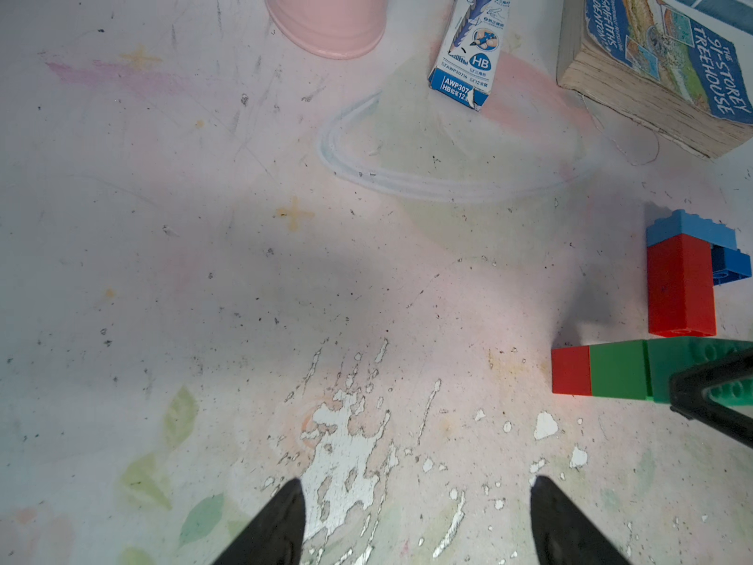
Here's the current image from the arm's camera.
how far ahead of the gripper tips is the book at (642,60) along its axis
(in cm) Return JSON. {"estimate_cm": 28.9}
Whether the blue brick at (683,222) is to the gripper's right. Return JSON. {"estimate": true}
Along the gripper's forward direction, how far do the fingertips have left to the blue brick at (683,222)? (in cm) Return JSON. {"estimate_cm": 20.6}
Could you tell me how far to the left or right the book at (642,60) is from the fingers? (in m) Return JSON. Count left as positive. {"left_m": -0.205}
